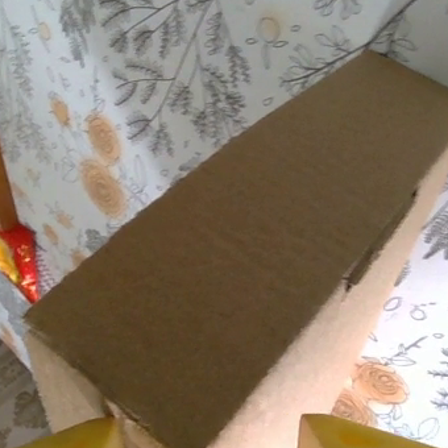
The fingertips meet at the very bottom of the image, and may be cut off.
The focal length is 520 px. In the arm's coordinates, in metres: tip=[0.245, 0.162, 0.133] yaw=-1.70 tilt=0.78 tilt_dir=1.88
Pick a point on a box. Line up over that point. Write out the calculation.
Box: pixel (270, 260)
Spot straight below the gripper: (214, 442)
Error right in the image ≈ -0.009 m, ignoring height (the point only appears right of the landing spot because of the viewpoint)
Error up in the image ≈ 0.018 m
Image right, in the arm's axes = (cos(yaw), sin(yaw)) = (cos(-1.70), sin(-1.70)) = (-0.129, -0.992)
Image up, in the arm's axes = (-sin(yaw), cos(yaw)) = (0.992, -0.129)
Move = error right · image right + error up · image up = -0.009 · (-0.129, -0.992) + 0.018 · (0.992, -0.129) = (0.019, 0.007) m
Goal = tip + move = (0.245, 0.162) + (0.019, 0.007) = (0.264, 0.169) m
Distance to move = √(0.019² + 0.007²) = 0.02025 m
Already lined up (within 0.02 m)? 0.02025 ≥ 0.02, so no
